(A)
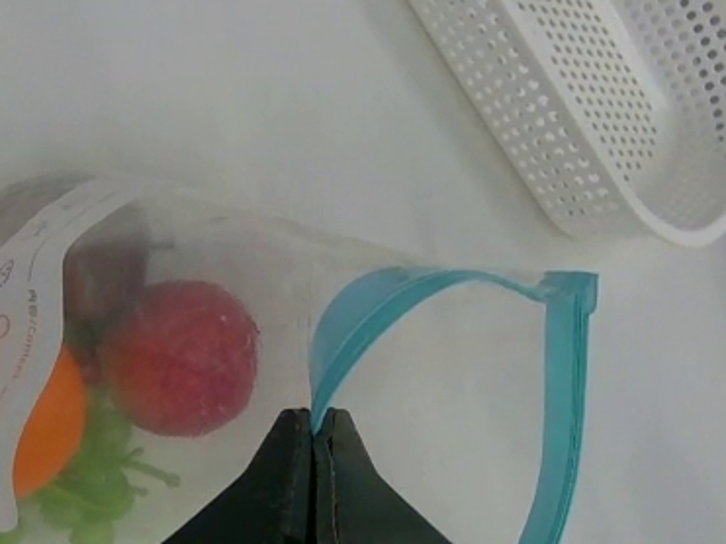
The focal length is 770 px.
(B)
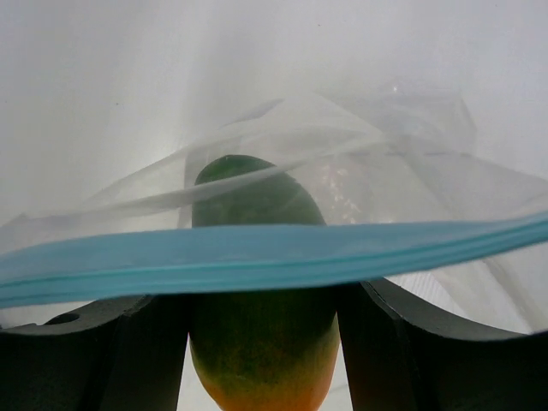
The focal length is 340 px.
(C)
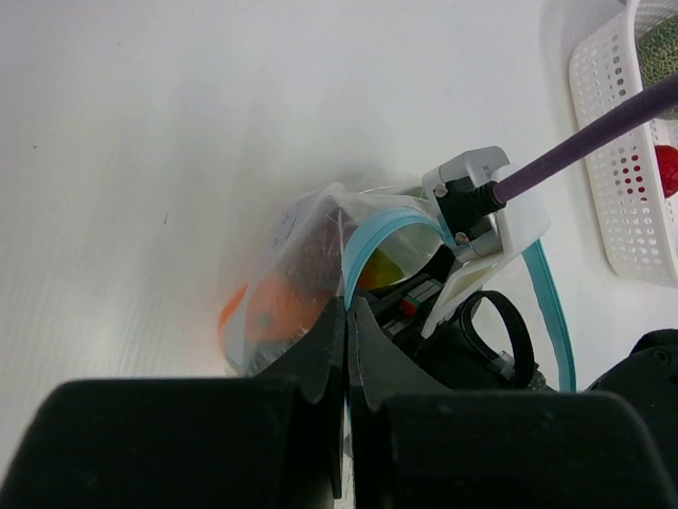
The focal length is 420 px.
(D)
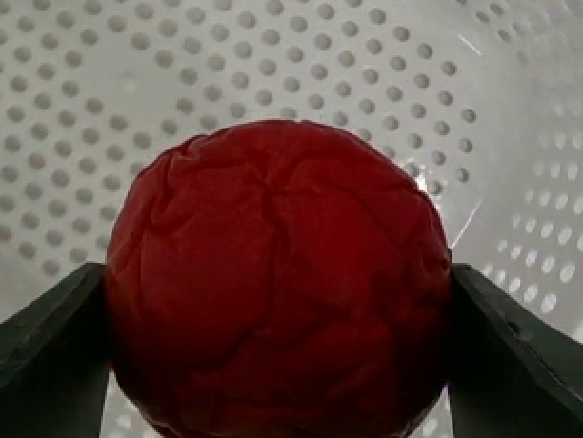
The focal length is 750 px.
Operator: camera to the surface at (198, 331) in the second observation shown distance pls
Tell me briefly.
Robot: 12.0 centimeters, roughly.
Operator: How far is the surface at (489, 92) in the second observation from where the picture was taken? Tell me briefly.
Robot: It's about 29.0 centimeters away.
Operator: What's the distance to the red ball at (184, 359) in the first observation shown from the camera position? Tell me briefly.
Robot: Somewhere near 32.4 centimeters.
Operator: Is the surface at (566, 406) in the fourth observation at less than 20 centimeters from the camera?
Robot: Yes.
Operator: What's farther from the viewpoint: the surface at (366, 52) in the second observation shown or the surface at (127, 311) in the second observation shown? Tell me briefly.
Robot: The surface at (366, 52) in the second observation shown is deeper.
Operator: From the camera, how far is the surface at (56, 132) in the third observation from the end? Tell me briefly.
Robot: Close to 36.1 centimeters.
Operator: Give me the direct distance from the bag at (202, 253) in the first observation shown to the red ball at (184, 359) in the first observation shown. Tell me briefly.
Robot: Somewhere around 8.9 centimeters.
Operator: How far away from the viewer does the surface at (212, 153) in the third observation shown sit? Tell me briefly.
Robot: 30.1 centimeters or so.
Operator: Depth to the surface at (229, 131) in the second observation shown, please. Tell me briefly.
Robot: I'd estimate 32.8 centimeters.
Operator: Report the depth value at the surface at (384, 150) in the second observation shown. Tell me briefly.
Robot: The camera is 30.7 centimeters from the surface at (384, 150) in the second observation shown.
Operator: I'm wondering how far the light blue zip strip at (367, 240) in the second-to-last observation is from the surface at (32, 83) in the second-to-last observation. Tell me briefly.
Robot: 24.9 centimeters
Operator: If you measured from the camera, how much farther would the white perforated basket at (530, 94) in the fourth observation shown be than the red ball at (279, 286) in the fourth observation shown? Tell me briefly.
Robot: The white perforated basket at (530, 94) in the fourth observation shown sits 17.2 centimeters further back.
